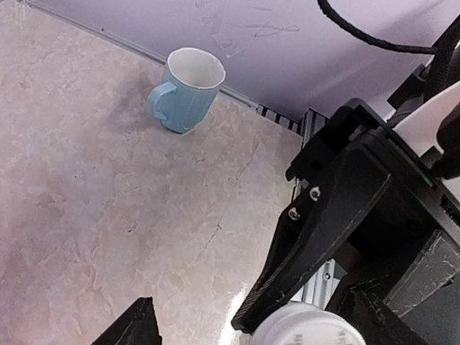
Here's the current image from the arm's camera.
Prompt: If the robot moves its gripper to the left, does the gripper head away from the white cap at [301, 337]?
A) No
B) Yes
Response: B

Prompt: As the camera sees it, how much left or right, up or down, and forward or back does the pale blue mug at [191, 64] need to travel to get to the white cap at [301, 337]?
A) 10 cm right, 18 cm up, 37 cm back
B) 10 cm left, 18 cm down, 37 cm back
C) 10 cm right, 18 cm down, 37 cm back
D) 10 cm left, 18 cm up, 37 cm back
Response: C

